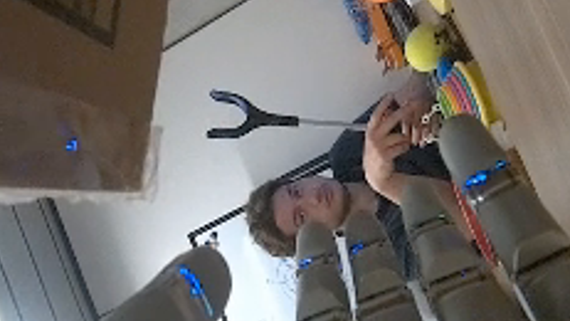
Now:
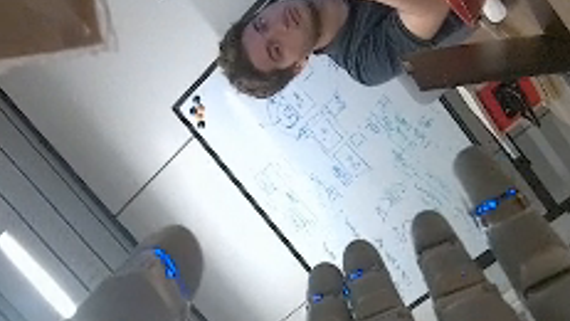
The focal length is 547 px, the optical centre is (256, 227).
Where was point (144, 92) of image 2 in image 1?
[167, 217]
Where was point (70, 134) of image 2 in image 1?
[85, 225]
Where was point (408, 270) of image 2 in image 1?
out of view
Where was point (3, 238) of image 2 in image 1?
out of view
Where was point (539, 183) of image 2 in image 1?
out of view
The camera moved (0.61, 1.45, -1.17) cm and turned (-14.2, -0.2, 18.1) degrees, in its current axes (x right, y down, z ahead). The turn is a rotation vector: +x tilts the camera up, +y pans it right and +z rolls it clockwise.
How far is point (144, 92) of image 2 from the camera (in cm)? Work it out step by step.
In image 1: (167, 217)
Lens distortion: small, but non-square pixels can throw off triangulation
Depth ≈ 236.7 cm
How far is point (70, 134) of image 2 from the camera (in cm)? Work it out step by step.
In image 1: (85, 225)
Lens distortion: small, but non-square pixels can throw off triangulation
Depth ≈ 250.2 cm
